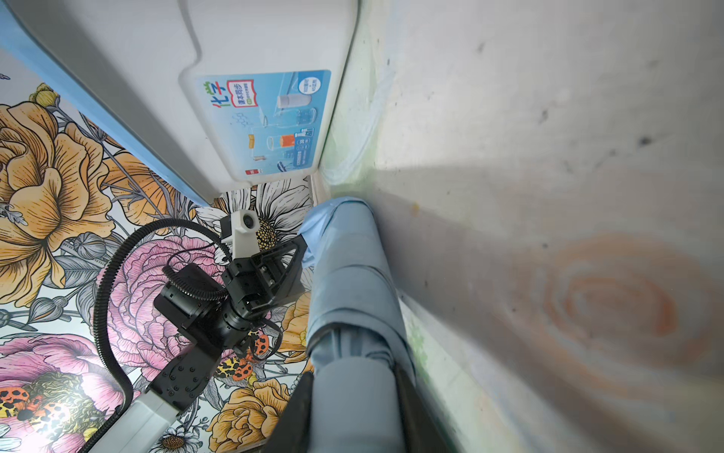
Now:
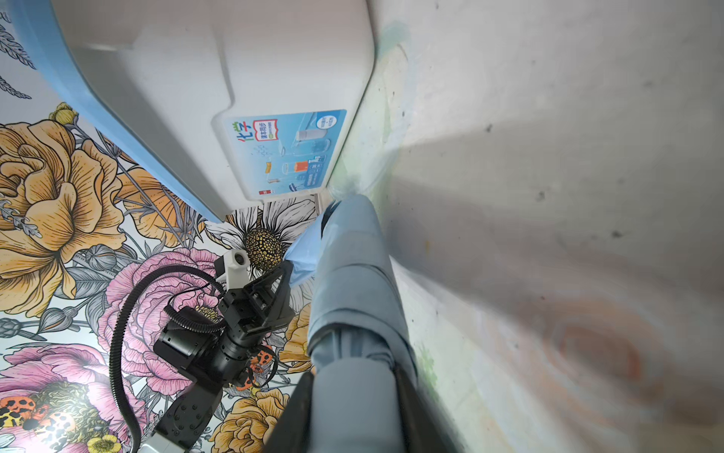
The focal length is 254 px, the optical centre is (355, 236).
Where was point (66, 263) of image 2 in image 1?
[53, 251]
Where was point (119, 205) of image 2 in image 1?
[106, 191]
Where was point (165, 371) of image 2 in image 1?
[160, 361]
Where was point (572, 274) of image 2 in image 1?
[583, 208]
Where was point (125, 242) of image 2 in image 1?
[114, 230]
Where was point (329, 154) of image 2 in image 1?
[317, 127]
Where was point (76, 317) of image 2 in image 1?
[66, 307]
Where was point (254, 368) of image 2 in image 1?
[251, 358]
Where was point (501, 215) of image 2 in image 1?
[496, 153]
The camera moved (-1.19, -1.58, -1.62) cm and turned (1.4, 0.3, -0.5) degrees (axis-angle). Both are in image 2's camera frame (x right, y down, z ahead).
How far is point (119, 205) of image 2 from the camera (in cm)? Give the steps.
Match in image 1: (106, 191)
Lens distortion: small
With the camera's turn undone = (106, 191) rotated by (-1.4, -0.3, 0.5) degrees = (105, 195)
Parallax in x = 105 - 119 = -14 px
Pixels from centre = 105 - 355 = -250 px
Depth = (focal length * move right - pixels from centre * move ahead) / parallax = (254 * (-1.19) - (-250) * (-1.62)) / (-14) = (-302.26 - 405) / (-14) = -707.26 / (-14) = 50.5 cm
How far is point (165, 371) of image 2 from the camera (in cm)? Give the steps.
Match in image 1: (160, 361)
Lens distortion: small, but non-square pixels can throw off triangulation
Depth ≈ 59.7 cm
